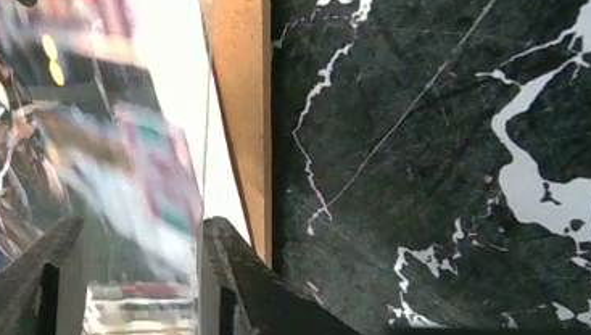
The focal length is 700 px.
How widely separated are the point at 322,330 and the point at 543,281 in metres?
0.054

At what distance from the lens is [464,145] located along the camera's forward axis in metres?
0.121

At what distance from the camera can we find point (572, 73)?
0.102m

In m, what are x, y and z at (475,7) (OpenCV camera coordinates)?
(0.026, -0.023, 0.107)

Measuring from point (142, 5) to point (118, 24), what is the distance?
0.049ft

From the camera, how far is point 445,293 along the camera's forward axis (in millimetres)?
142

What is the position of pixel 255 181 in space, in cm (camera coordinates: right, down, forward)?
(-1.0, 0.3, 16.1)

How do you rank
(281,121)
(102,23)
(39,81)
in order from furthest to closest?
(39,81) → (102,23) → (281,121)

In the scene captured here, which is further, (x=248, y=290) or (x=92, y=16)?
(x=92, y=16)

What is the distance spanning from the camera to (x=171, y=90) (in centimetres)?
16.8

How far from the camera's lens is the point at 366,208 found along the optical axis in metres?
0.146

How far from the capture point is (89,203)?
0.244m

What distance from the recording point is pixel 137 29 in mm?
167

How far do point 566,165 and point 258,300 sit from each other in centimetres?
5.0

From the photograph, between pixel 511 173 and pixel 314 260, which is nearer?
pixel 511 173

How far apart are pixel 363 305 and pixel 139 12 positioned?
0.085 metres

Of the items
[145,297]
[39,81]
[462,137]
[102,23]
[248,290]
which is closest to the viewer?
[248,290]

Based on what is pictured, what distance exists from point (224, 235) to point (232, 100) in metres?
0.038

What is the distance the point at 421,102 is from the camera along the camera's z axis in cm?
12.3

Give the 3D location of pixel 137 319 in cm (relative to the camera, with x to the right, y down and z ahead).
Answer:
(-6.2, 5.9, 26.8)

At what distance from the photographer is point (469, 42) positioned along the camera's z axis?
0.364ft

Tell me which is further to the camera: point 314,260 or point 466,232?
point 314,260

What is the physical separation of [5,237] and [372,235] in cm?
27.2
